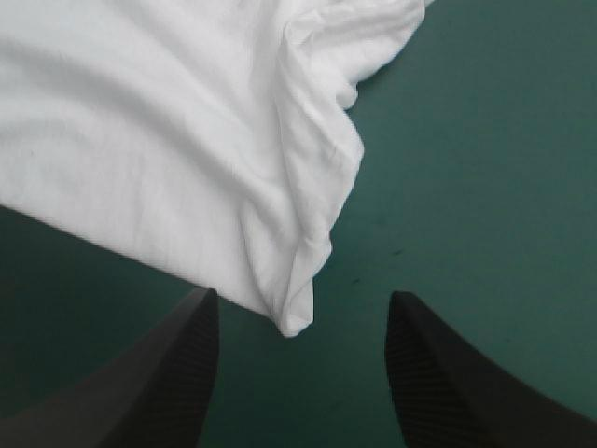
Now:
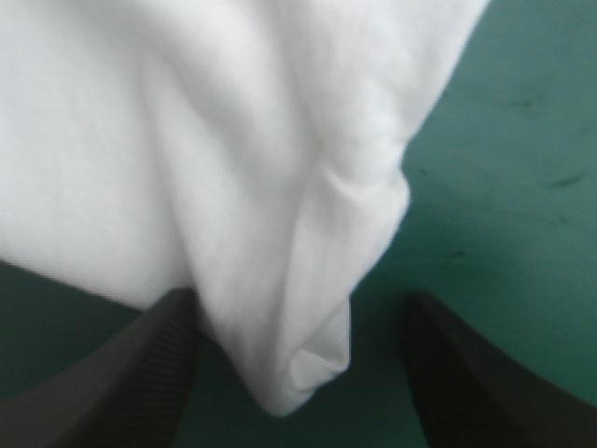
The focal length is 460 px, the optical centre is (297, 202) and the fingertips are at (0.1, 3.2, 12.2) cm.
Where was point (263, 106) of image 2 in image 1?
[283, 217]
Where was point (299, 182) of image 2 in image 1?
[296, 243]
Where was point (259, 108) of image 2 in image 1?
[282, 218]
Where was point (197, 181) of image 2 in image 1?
[258, 244]
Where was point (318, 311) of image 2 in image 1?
[299, 284]
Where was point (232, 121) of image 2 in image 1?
[273, 223]
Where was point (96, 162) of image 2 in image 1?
[217, 236]
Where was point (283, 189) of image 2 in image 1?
[288, 246]
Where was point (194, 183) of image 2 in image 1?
[257, 244]
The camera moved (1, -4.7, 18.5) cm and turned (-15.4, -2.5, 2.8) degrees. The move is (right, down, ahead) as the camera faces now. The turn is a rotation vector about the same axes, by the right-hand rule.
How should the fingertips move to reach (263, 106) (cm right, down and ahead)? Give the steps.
Match in image 1: (283, 217)
Lens distortion: small
Corrected for the turn = (283, 217) rotated by (15.4, 2.5, -2.8) degrees = (301, 92)
Shift in x = 301 - 263 = 38 px
Pixels from centre = 301 - 297 = 4 px
Depth = (focal length * move right - pixels from centre * move ahead) / shift = (460 * 1 - 4 * 18.5) / 38 = (460 - 74) / 38 = 386 / 38 = 10.2 cm
Right of the camera = (x - centre x) * depth / focal length = (263 - 297) * 10.2 / 460 = -0.8 cm
Down from the camera = (y - centre y) * depth / focal length = (106 - 202) * 10.2 / 460 = -2.1 cm
From the fingertips = (right, down, depth) - fingertips = (-0.8, -2.1, 10.2) - (0.1, 3.2, 12.2) = (-0.9, -5.3, -2.0) cm
Would closing now pinch that exact spot? no
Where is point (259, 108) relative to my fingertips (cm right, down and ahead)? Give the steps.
Match in image 1: (282, 218)
Lens distortion: small
Corrected for the turn = (282, 218) rotated by (15.4, 2.5, -2.8) degrees = (300, 93)
Shift in x = 300 - 259 = 41 px
Pixels from centre = 300 - 297 = 3 px
Depth = (focal length * move right - pixels from centre * move ahead) / shift = (460 * 1 - 3 * 18.5) / 41 = (460 - 55.5) / 41 = 404.5 / 41 = 9.9 cm
Right of the camera = (x - centre x) * depth / focal length = (259 - 297) * 9.9 / 460 = -0.8 cm
Down from the camera = (y - centre y) * depth / focal length = (108 - 202) * 9.9 / 460 = -2.0 cm
From the fingertips = (right, down, depth) - fingertips = (-0.8, -2.0, 9.9) - (0.1, 3.2, 12.2) = (-0.9, -5.2, -2.3) cm
Would closing now pinch that exact spot? no
